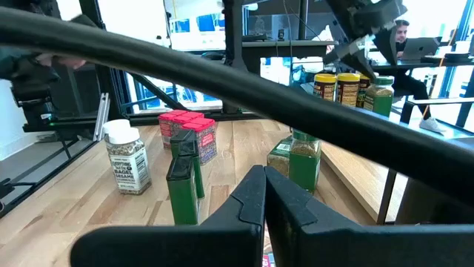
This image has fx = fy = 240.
What's the hand-relative offset to the green-lidded spice jar at (180, 176)? Round it.
left 7 cm; down 6 cm; forward 10 cm

